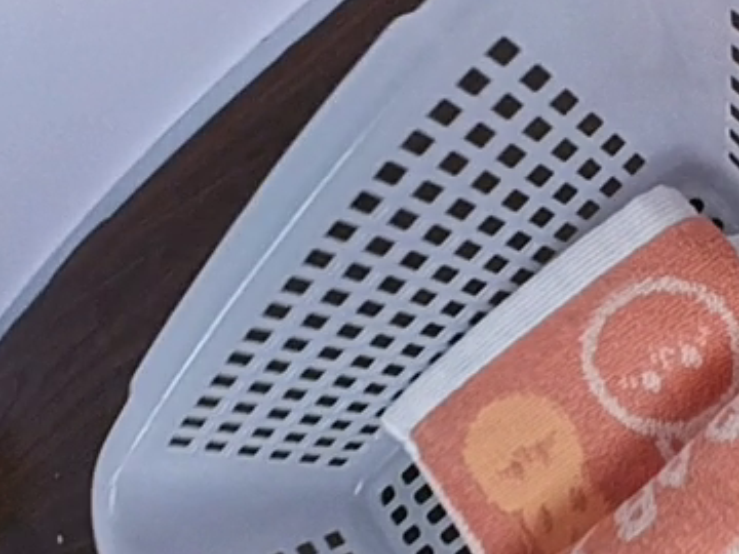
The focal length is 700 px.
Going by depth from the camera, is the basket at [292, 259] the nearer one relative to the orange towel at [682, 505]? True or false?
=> false
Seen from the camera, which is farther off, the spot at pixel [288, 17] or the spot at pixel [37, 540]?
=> the spot at pixel [37, 540]
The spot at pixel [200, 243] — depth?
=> approx. 368 millimeters
